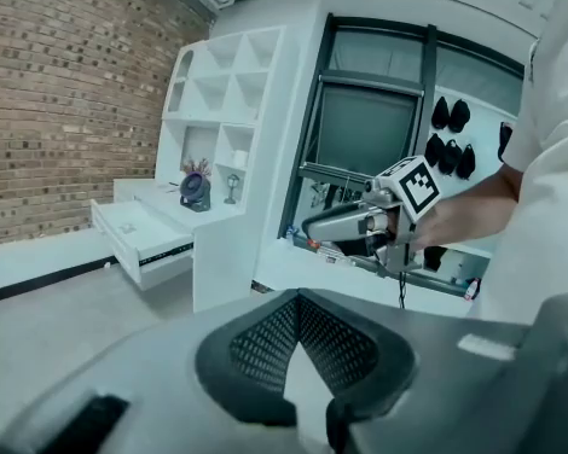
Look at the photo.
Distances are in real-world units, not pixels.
[request] How distant is point 248,250 from point 244,273? Round it. Don't use digits.
[reply] eighteen centimetres
[request] How far is point 347,47 from me, looking through this camera? Round it. Don't use digits.
[reply] one hundred sixteen centimetres
[request] Am I right that point 248,250 is closer to the camera than point 279,41, or not? (yes/no)
[reply] no
[request] Who is nearer to the camera, point 335,152 or point 155,303?
[reply] point 155,303
[request] depth of point 305,62
Round it. Don't use digits.
[reply] one hundred centimetres
[request] What's the distance to point 244,273 from the camera position? Round it. Don't use digits.
[reply] one hundred thirty centimetres
